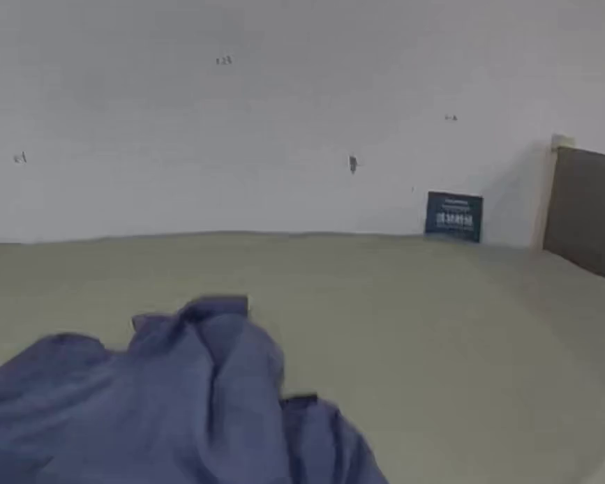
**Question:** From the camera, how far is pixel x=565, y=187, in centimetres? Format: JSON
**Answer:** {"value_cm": 97}

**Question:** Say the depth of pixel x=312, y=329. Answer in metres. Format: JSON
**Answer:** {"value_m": 0.51}

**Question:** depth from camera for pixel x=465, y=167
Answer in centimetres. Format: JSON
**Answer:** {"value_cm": 111}

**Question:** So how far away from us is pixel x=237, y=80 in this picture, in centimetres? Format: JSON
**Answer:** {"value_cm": 102}

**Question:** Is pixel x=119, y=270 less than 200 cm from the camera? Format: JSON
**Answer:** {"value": true}

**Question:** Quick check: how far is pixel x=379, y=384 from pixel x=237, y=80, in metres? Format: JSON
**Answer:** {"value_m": 0.88}

